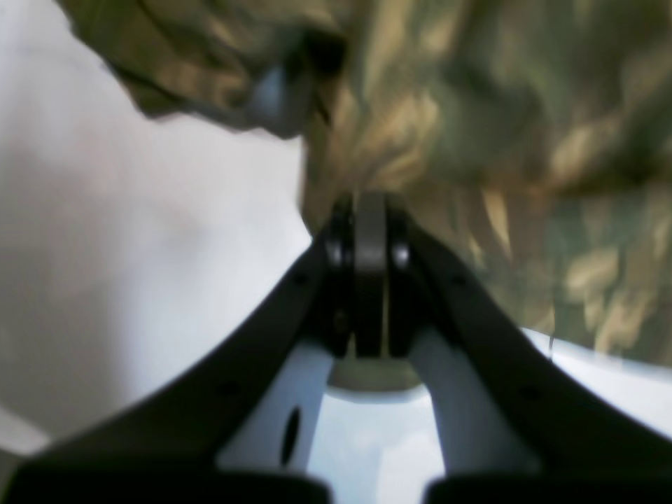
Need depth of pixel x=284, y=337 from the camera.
6.8 centimeters

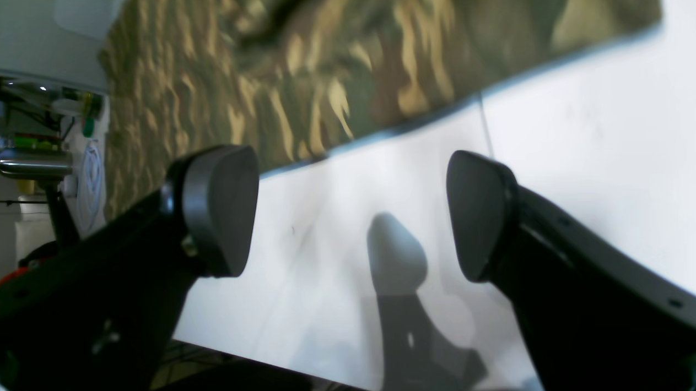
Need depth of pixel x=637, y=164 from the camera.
10.9 centimeters

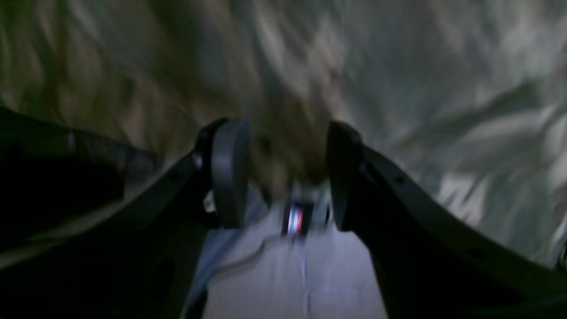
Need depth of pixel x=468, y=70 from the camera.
15.7 centimeters

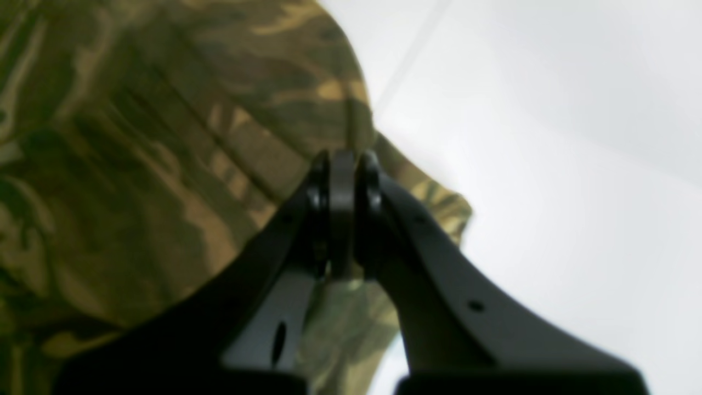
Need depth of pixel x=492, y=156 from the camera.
19.4 centimeters

